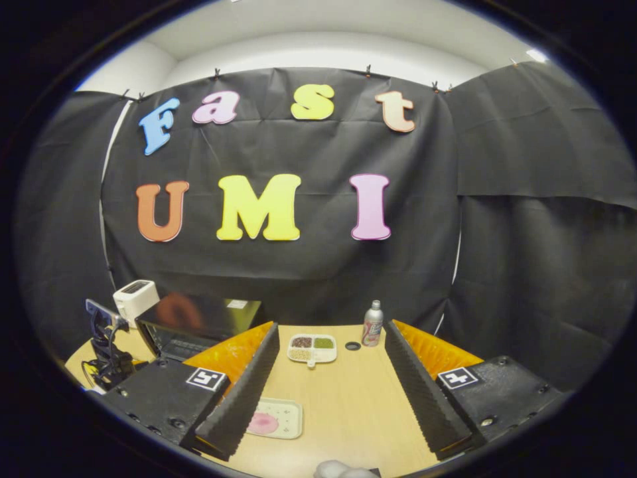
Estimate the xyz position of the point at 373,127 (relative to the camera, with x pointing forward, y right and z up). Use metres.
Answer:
(0.772, 0.227, 0.541)

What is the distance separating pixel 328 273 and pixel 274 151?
1.998 feet

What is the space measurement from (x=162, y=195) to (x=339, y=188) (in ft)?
2.494

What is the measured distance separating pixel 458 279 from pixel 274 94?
50.66 inches

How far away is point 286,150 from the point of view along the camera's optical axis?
0.796 m

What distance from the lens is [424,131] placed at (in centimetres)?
74.8

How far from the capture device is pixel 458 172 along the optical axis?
77.1cm

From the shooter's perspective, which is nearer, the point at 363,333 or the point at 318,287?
the point at 363,333

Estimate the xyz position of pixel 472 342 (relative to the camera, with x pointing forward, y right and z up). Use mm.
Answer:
(620, 648, -500)

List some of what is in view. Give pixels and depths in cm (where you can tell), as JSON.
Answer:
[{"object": "divided dish", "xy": [313, 348], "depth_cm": 60.7}, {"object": "pink food", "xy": [263, 423]}]

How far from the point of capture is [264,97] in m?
0.759

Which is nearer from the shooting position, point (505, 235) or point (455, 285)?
point (505, 235)

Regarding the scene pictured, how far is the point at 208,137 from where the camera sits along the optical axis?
733 millimetres

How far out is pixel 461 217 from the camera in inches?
31.16

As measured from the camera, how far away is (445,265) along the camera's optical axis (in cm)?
82.5

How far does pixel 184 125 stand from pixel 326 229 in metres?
0.843

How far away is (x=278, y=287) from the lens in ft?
2.770

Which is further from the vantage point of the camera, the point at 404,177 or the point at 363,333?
the point at 404,177
